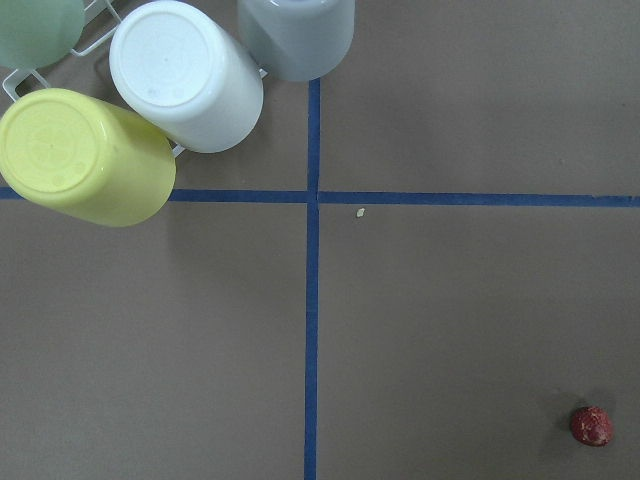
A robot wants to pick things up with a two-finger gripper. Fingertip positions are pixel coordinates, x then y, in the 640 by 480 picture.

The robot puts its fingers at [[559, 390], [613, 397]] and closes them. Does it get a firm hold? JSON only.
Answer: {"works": false, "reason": "slips"}

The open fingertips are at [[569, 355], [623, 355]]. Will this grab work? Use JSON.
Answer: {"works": false, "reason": "misses"}

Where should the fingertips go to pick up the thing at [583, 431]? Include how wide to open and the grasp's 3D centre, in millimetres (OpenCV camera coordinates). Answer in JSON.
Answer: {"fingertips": [[565, 447], [600, 394]], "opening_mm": 52, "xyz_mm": [215, 146, 378]}

